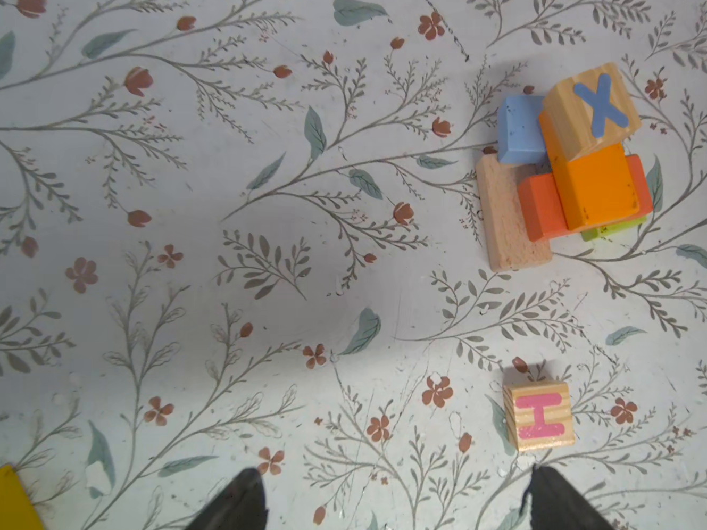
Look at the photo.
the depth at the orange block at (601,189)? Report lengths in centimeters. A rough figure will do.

Around 17 cm.

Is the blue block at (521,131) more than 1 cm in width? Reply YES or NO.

YES.

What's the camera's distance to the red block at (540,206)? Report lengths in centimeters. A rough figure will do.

Around 18 cm.

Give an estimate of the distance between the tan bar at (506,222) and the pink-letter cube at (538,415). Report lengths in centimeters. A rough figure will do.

Around 10 cm.

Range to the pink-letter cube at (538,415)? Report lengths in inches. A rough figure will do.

Around 7 in.

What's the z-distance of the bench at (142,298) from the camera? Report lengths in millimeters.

Around 192 mm.

